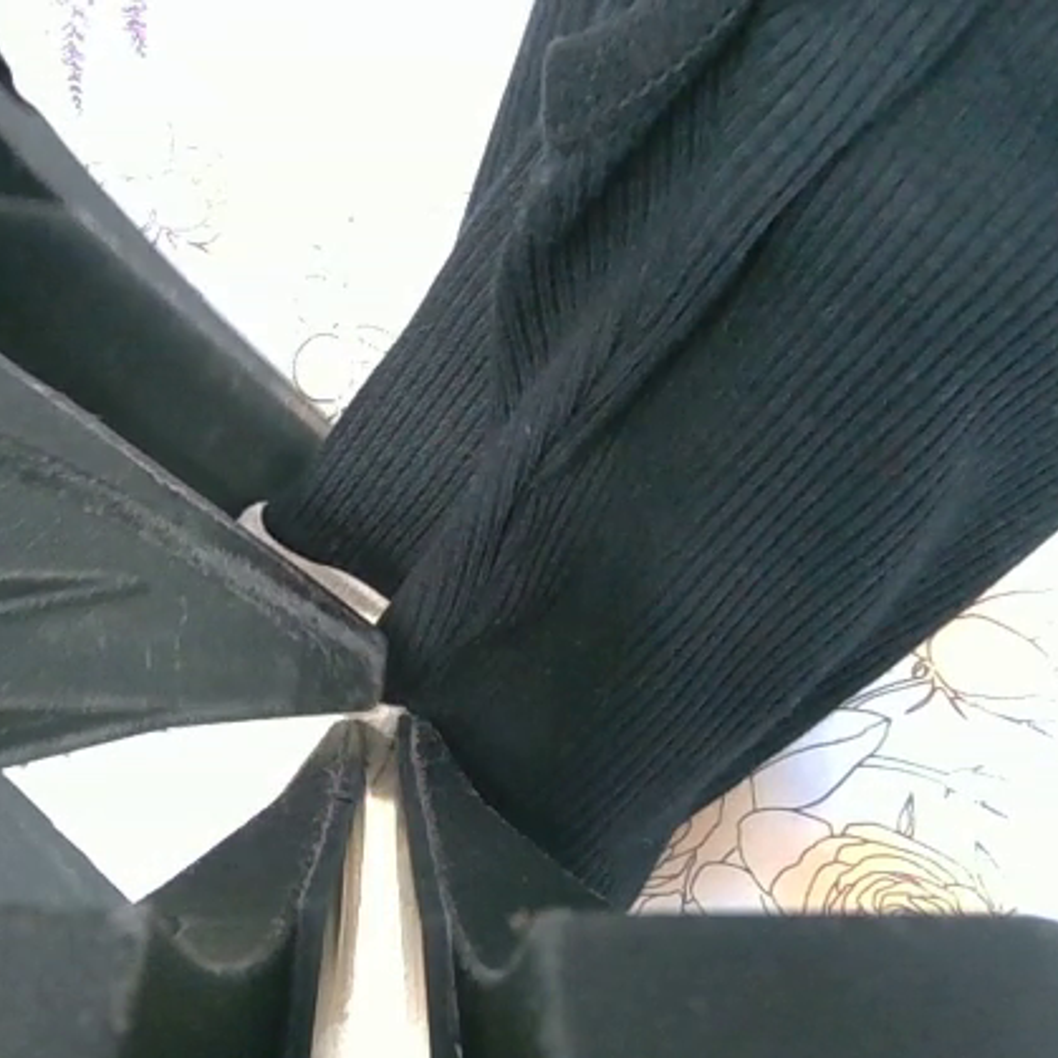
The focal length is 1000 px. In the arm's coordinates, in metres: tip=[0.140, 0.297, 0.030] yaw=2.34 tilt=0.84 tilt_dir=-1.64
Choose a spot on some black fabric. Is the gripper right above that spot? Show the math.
Black fabric: at (811, 301)
Where the gripper would land: (380, 744)
Gap right in the image ≈ 0.054 m
Gap up in the image ≈ 0.063 m
Image right, in the arm's axes = (cos(yaw), sin(yaw)) = (cos(2.34), sin(2.34)) = (-0.696, 0.718)
Image up, in the arm's axes = (-sin(yaw), cos(yaw)) = (-0.718, -0.696)
Move = gap right × image right + gap up × image up = 0.054 × (-0.696, 0.718) + 0.063 × (-0.718, -0.696) = (-0.083, -0.005) m
New position = tip + move = (0.140, 0.297) + (-0.083, -0.005) = (0.057, 0.292) m
Distance to move = √((-0.083)² + (-0.005)²) = 0.083 m
Lined up (within 0.02 m)? 0.083 ≥ 0.02, so no
